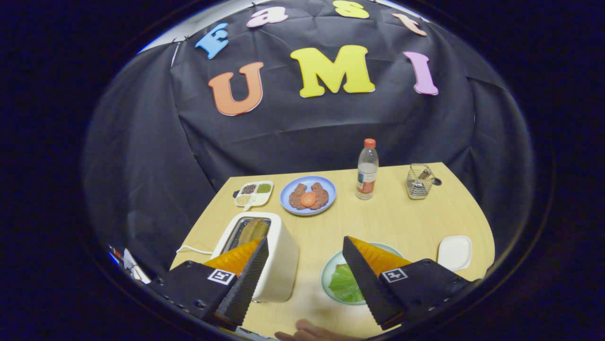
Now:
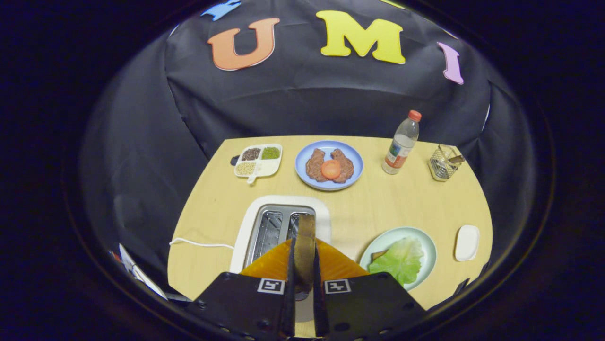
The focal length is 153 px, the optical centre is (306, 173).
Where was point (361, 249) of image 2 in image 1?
[328, 261]
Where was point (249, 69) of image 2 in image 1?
[245, 115]
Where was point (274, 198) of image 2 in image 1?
[249, 214]
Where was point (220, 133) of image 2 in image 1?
[226, 171]
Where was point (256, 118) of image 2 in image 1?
[255, 158]
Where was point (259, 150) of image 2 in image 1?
[255, 186]
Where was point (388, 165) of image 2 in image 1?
[359, 191]
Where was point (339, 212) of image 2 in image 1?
[312, 233]
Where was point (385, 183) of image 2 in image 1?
[357, 207]
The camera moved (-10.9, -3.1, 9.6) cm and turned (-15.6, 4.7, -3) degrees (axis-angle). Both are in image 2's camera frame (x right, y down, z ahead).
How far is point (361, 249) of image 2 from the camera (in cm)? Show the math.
In image 1: (328, 261)
Lens distortion: too large to triangulate
Estimated depth ~ 28.8 cm
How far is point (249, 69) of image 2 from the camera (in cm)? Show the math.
In image 1: (245, 115)
Lens distortion: too large to triangulate
Estimated depth ~ 43.8 cm
